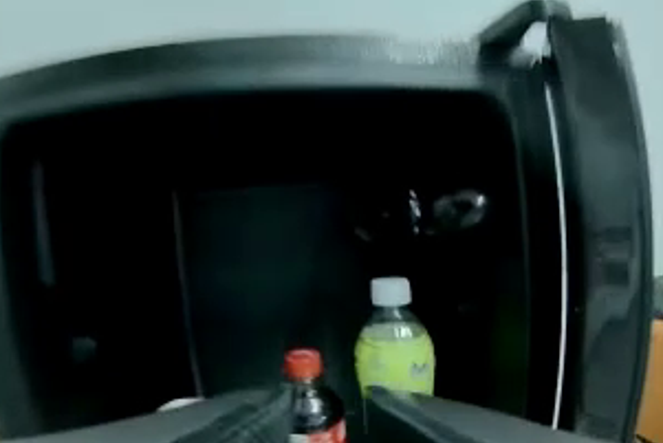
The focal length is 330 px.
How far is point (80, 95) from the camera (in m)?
0.149
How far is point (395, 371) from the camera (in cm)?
23.0
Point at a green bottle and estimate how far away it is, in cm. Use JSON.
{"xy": [393, 342], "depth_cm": 23.6}
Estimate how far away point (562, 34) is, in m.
0.146
